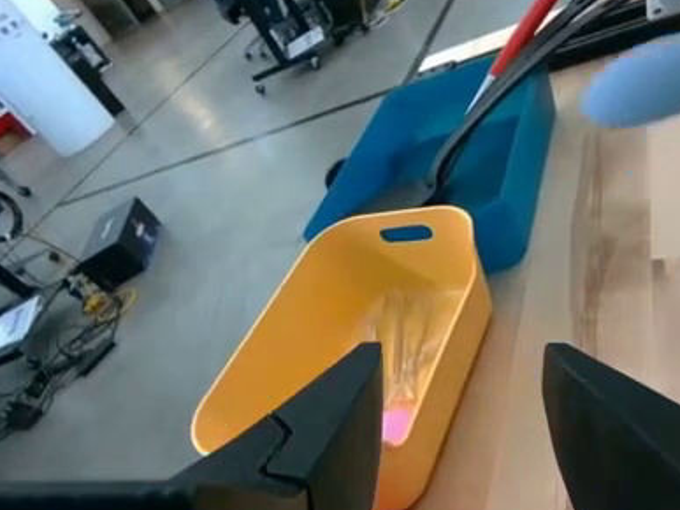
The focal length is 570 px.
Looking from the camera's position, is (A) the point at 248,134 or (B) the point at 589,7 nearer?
(B) the point at 589,7

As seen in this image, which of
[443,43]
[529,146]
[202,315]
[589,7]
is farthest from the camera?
[443,43]

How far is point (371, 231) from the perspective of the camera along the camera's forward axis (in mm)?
439

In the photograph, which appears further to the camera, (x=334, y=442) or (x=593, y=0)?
(x=593, y=0)

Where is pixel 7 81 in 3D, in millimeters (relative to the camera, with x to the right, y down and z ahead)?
(-2899, -1524, 5430)

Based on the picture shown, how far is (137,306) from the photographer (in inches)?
115.59

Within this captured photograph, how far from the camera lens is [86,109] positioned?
5808 mm

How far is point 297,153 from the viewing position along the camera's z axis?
327.5 centimetres

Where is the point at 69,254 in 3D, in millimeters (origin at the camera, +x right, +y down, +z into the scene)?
(-1684, -2, 3814)

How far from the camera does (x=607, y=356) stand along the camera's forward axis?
1.071ft

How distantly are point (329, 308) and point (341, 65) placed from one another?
3796 millimetres

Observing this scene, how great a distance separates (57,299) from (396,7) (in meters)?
3.112

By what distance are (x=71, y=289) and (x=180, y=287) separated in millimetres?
871

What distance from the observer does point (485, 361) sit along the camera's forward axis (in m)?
0.376

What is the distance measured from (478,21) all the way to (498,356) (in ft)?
10.983

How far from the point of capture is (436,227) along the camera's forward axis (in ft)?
1.318

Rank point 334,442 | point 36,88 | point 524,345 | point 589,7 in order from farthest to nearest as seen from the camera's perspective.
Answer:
point 36,88, point 589,7, point 524,345, point 334,442

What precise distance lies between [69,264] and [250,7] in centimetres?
214.9

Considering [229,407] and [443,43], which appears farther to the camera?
[443,43]

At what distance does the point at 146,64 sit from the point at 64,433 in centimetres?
502.1

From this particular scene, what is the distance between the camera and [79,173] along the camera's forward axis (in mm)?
5497

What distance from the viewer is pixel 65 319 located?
323.1cm

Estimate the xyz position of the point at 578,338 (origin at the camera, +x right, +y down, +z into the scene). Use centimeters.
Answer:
(15.3, 5.4, 34.7)
